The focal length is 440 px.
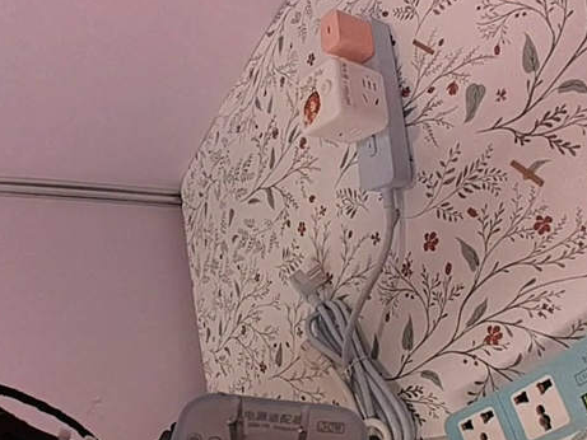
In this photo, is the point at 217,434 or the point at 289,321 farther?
the point at 289,321

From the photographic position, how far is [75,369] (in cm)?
68.4

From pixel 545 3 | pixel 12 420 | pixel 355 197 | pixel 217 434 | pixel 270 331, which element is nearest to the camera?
pixel 217 434

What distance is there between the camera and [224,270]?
705 millimetres

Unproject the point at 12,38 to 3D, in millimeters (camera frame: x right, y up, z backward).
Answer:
(-409, 275, -509)

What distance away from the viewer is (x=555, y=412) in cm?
21.2

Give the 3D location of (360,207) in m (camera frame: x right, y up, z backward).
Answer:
(0.068, 0.012, -0.432)

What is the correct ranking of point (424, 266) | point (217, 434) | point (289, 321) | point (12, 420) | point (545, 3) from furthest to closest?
point (289, 321) → point (424, 266) → point (545, 3) → point (12, 420) → point (217, 434)

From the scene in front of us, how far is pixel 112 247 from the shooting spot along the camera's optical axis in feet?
2.77

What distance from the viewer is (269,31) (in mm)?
627

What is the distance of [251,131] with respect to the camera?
25.79 inches

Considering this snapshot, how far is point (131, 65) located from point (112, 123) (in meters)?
0.15

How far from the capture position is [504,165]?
294 mm

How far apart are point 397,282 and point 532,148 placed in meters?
0.17

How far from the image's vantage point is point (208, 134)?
81.8cm

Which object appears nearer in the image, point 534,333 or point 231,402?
point 231,402

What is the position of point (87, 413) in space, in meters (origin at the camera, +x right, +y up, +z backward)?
(-0.361, -0.343, -0.653)

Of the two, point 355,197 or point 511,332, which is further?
point 355,197

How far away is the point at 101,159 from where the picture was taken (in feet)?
2.67

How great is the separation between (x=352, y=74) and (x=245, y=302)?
1.302 feet

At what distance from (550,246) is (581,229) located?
0.03 meters

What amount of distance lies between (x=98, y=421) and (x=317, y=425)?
0.74 metres

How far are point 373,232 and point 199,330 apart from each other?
0.50 meters
